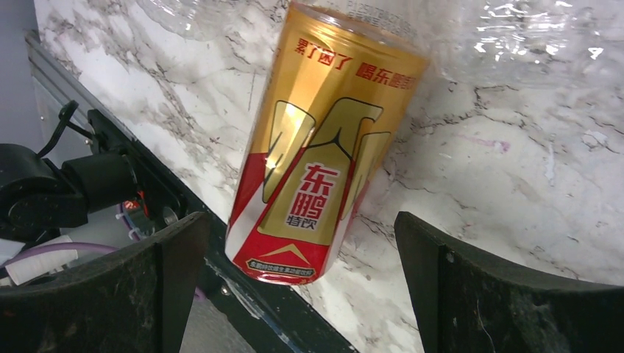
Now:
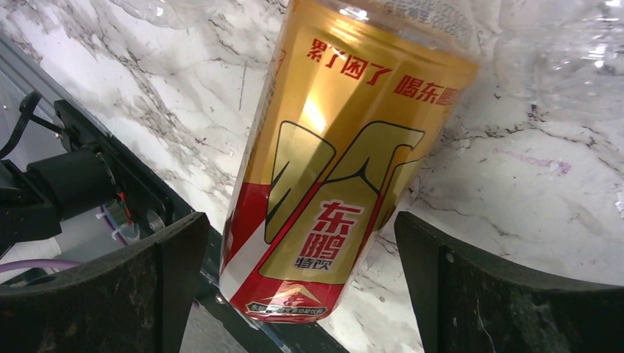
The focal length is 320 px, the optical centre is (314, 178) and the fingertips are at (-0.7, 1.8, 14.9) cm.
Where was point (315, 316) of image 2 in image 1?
[305, 278]
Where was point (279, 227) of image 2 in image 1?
[273, 187]
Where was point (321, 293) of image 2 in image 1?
[310, 254]
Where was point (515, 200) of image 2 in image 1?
[470, 176]
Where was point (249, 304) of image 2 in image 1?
[249, 261]
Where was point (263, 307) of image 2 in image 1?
[261, 264]
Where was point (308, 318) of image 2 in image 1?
[299, 279]
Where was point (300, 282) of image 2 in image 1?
[291, 240]
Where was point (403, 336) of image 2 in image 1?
[388, 313]
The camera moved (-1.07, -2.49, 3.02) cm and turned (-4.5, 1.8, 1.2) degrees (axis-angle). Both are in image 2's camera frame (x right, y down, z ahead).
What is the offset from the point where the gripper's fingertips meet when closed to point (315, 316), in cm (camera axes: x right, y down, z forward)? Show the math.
Same point in image 1: (305, 278)
Lens distortion: small
Without the rotation = (305, 278) rotated by (4.5, -1.8, -1.2) degrees = (297, 251)
Parallax in y = 251 − 316 = -65 px
Pixels from centre = 251 − 178 = 73 px
Depth = (focal length × move down − pixels from centre × move ahead) / parallax = (320 × (-2.49) − 73 × 3.02) / (-65) = (-796.8 − 220.46) / (-65) = -1017.26 / (-65) = 15.7 cm
Right of the camera = (x − centre x) × depth / focal length = (315 − 314) × 15.7 / 320 = 0.0 cm
Down from the camera = (y − centre y) × depth / focal length = (316 − 178) × 15.7 / 320 = 6.8 cm
From the fingertips = (right, down, depth) − fingertips = (0.0, 6.8, 15.7) − (-0.7, 1.8, 14.9) = (0.7, 5.0, 0.8) cm
If I closed now, would that point be between the fingertips? no
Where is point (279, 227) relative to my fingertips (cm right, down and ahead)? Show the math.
Same point in image 1: (273, 187)
Lens distortion: small
Without the rotation = (273, 187) rotated by (4.5, -1.8, -1.2) degrees = (263, 163)
Parallax in y = 163 − 227 = -64 px
Pixels from centre = 163 − 178 = -15 px
Depth = (focal length × move down − pixels from centre × move ahead) / parallax = (320 × (-2.49) − (-15) × 3.02) / (-64) = (-796.8 − (-45.3)) / (-64) = -751.5 / (-64) = 11.7 cm
Right of the camera = (x − centre x) × depth / focal length = (279 − 314) × 11.7 / 320 = -1.3 cm
Down from the camera = (y − centre y) × depth / focal length = (227 − 178) × 11.7 / 320 = 1.8 cm
From the fingertips = (right, down, depth) − fingertips = (-1.3, 1.8, 11.7) − (-0.7, 1.8, 14.9) = (-0.6, 0.0, -3.2) cm
If I closed now, would that point be between the fingertips? no
